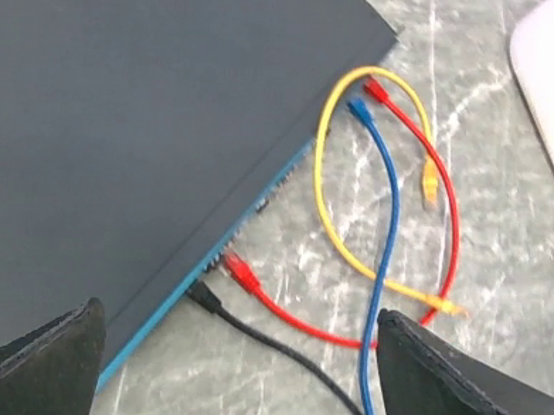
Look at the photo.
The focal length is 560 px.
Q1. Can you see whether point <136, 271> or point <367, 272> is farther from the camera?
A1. Point <367, 272>

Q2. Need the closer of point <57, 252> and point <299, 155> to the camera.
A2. Point <57, 252>

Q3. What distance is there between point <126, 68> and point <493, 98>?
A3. Approximately 43.7 cm

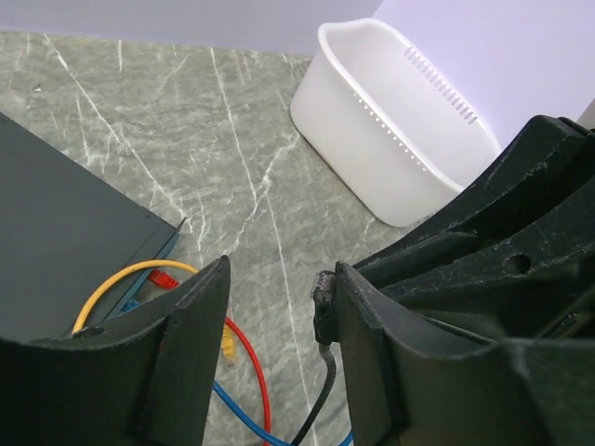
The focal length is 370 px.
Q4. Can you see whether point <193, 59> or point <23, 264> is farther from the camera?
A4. Point <193, 59>

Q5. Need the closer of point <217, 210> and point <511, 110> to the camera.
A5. Point <217, 210>

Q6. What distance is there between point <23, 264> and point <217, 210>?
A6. Approximately 21.3 cm

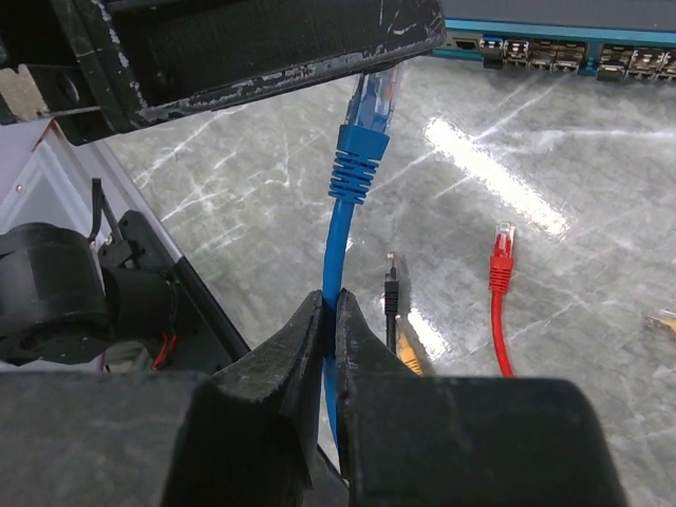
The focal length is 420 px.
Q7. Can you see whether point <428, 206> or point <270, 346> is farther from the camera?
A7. Point <428, 206>

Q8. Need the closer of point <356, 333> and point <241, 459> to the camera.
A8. Point <241, 459>

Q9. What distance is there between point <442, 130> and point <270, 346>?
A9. Approximately 24.0 cm

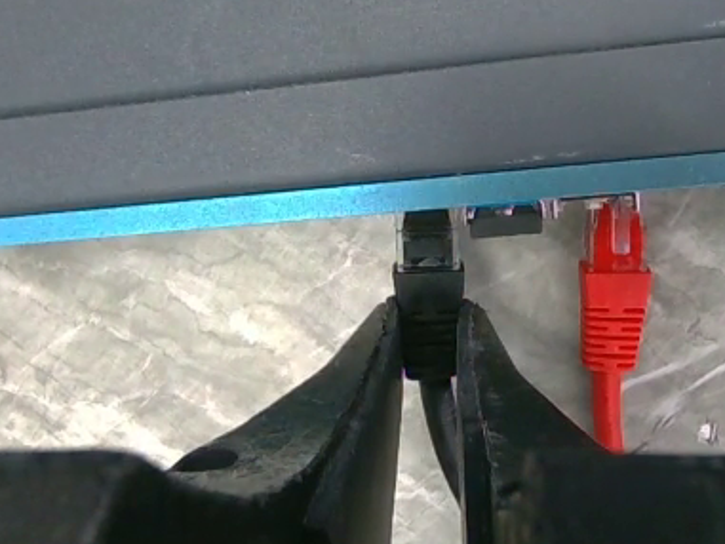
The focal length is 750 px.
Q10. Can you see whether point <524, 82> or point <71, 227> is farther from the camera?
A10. Point <71, 227>

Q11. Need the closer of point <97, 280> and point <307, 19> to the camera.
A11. Point <307, 19>

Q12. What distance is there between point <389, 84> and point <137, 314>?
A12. Approximately 9.8 cm

